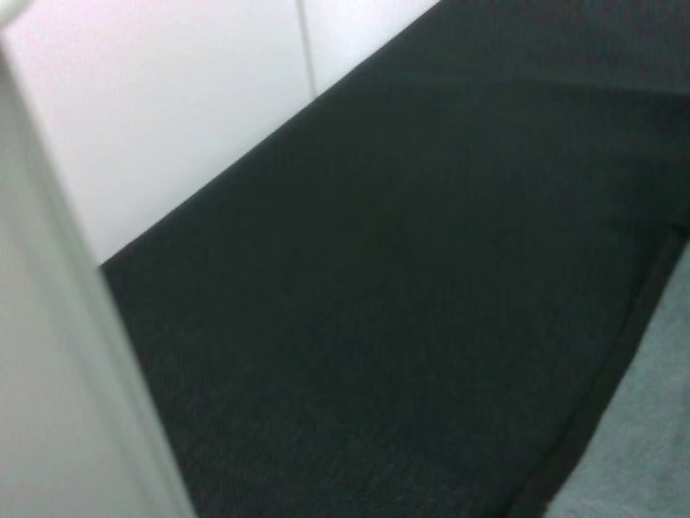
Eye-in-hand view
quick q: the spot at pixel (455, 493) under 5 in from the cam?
nope

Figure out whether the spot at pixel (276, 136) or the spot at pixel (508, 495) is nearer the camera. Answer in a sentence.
That's the spot at pixel (508, 495).

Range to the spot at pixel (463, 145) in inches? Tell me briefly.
Roughly 17.6 in.

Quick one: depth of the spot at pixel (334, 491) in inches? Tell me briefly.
10.3 in.

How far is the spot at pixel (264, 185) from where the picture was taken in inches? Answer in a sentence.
The spot at pixel (264, 185) sits about 17.2 in away.

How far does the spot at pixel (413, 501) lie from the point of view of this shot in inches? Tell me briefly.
Estimated at 10.1 in.

